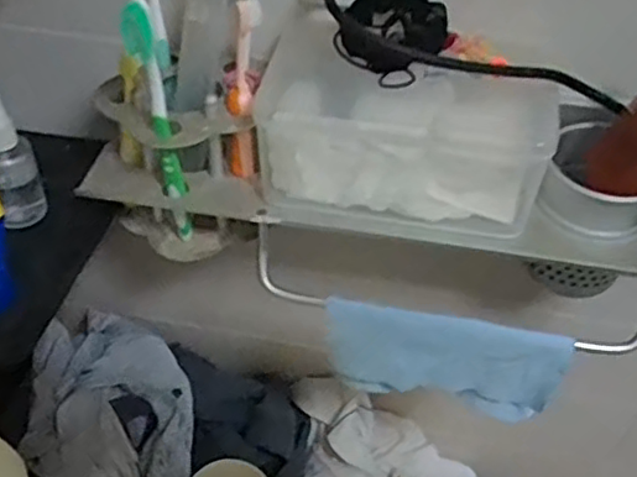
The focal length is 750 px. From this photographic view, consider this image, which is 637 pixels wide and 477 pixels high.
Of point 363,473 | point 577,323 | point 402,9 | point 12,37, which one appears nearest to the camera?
point 402,9

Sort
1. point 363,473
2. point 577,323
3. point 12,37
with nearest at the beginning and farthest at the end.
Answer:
point 12,37 < point 577,323 < point 363,473

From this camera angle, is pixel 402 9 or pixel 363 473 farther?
pixel 363 473

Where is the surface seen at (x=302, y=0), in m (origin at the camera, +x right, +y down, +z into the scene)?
(-0.012, -0.156, 0.508)

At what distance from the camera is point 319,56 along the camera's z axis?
51.3 centimetres

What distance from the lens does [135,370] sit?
0.703 metres

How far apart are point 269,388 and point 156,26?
0.385 meters

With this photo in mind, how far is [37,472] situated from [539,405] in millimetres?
428

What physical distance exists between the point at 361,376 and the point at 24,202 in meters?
0.268

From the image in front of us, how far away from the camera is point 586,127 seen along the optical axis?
0.493 meters

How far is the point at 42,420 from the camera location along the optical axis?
669mm

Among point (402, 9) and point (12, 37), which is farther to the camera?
point (12, 37)

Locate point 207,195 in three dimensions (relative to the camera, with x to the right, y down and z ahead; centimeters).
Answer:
(-7.6, -2.8, 50.7)

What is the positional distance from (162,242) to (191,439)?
261 mm

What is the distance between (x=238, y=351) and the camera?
0.752 meters

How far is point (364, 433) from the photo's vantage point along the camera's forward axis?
0.740 m

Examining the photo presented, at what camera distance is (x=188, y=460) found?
0.705m

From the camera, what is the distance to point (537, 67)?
459 millimetres

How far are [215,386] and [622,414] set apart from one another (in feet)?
1.300

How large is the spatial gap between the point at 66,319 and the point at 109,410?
4.66 inches

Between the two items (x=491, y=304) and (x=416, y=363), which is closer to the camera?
(x=416, y=363)

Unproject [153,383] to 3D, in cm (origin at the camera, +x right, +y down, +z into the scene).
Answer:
(-15.8, 14.0, 70.6)

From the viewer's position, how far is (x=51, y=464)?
642mm
